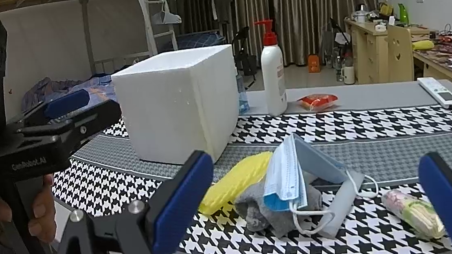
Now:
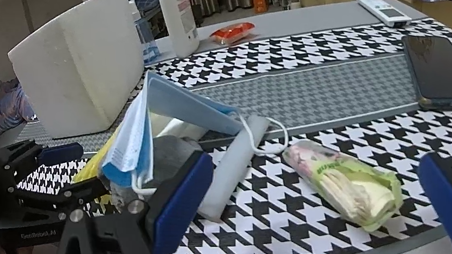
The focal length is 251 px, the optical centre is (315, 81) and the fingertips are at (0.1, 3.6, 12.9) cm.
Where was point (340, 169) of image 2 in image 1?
[422, 204]
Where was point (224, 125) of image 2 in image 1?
[334, 176]
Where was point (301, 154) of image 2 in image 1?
[397, 196]
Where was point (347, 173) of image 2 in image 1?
[425, 207]
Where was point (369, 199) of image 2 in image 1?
[437, 223]
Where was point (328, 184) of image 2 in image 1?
[415, 213]
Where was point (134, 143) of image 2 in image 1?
[289, 181]
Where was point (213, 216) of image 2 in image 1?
[332, 235]
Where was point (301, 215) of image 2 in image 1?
[391, 235]
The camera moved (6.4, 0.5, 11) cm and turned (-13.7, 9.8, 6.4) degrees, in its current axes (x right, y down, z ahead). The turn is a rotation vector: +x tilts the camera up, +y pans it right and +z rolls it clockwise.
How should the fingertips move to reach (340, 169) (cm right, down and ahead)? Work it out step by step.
Match in image 1: (422, 204)
Lens distortion: too large to triangulate
Depth ≈ 14.4 cm
Right of the camera ≈ 1.5 cm
Down from the camera ≈ 5.3 cm
From the fingertips = (right, down, depth) − fingertips = (1.5, 5.3, 14.4) − (0.1, 3.6, 12.9) = (1.4, 1.7, 1.5) cm
Is that point where the fingertips would close? no
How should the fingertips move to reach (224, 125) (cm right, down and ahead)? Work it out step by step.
Match in image 1: (334, 176)
Lens distortion: too large to triangulate
Depth ≈ 22.0 cm
Right of the camera ≈ -8.4 cm
Down from the camera ≈ 4.1 cm
From the fingertips = (right, down, depth) − fingertips = (-8.4, 4.1, 22.0) − (0.1, 3.6, 12.9) = (-8.5, 0.5, 9.1) cm
Is that point where the fingertips would close? no
